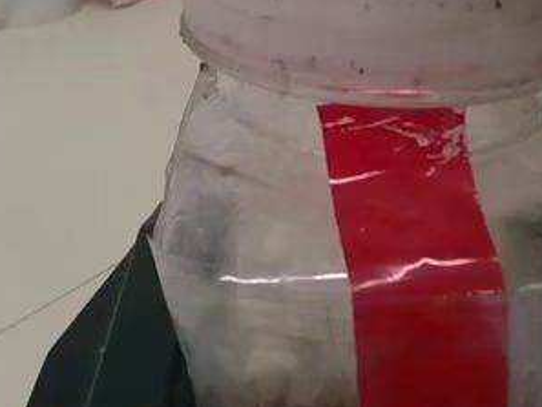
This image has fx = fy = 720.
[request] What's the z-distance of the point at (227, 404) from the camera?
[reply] 6.4cm
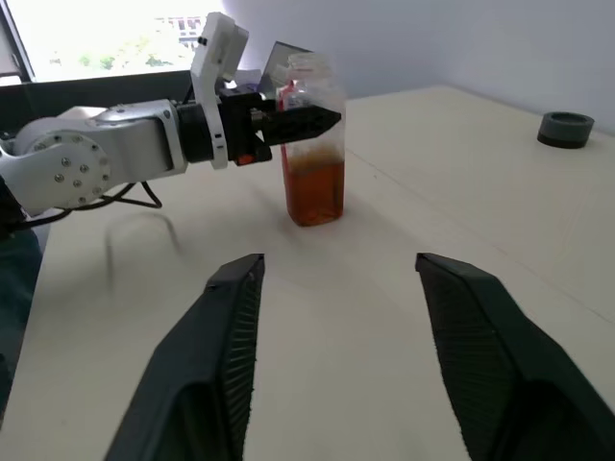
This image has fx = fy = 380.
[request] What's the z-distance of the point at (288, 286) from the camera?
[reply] 29.8cm
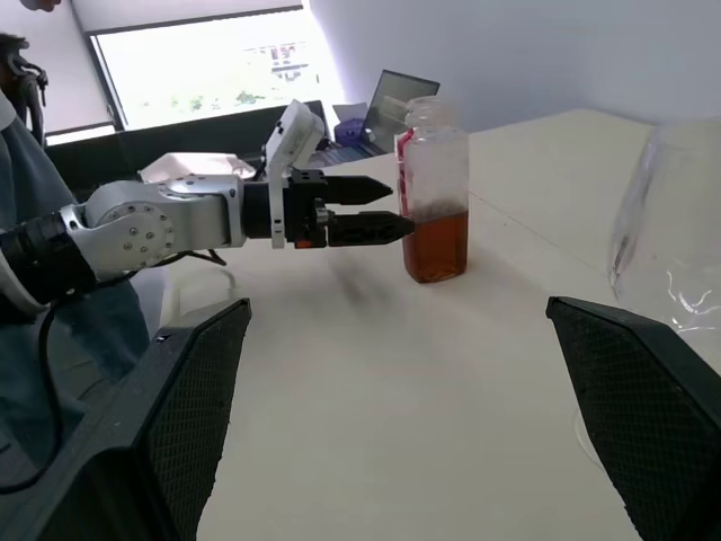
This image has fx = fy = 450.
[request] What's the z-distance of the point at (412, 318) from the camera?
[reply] 35.9cm
